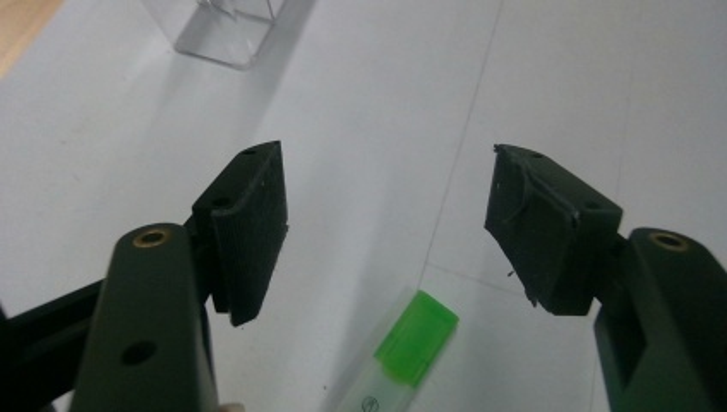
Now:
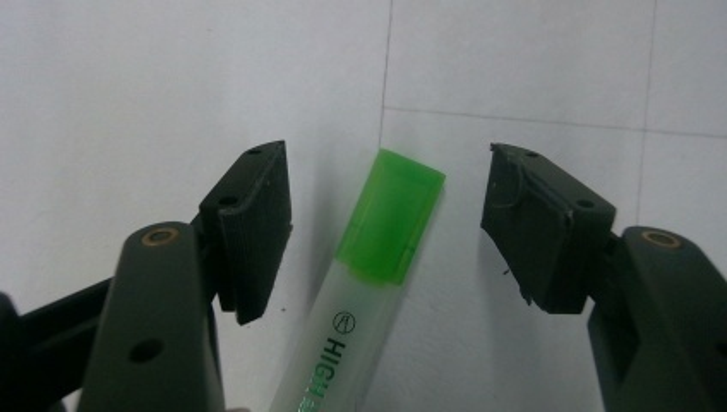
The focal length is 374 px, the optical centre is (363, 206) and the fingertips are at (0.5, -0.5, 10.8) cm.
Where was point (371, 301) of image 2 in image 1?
[393, 392]
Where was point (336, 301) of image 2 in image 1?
[368, 390]
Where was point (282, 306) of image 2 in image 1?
[323, 384]
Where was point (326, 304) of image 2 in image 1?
[360, 388]
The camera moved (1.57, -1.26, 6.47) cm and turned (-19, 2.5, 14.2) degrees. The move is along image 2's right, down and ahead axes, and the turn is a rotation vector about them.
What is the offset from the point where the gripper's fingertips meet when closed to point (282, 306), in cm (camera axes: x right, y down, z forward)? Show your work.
Same point in image 1: (323, 384)
Lens distortion: small
With the camera's turn undone = (323, 384) rotated by (19, -2.5, -14.2) degrees = (337, 255)
Shift in x = 337 - 282 = 55 px
Pixels from centre = 337 - 363 = -26 px
Depth = (focal length * move right - pixels from centre * move ahead) / shift = (374 * 1.57 - (-26) * 6.47) / 55 = (587.18 - (-168.22)) / 55 = 755.4 / 55 = 13.7 cm
Right of the camera = (x - centre x) * depth / focal length = (282 - 363) * 13.7 / 374 = -3.0 cm
Down from the camera = (y - centre y) * depth / focal length = (306 - 206) * 13.7 / 374 = 3.7 cm
Offset = (right, down, depth) - fingertips = (-3.0, 3.7, 13.7) - (0.5, -0.5, 10.8) = (-3.5, 4.2, 2.9) cm
Would the fingertips close on that exact spot? no
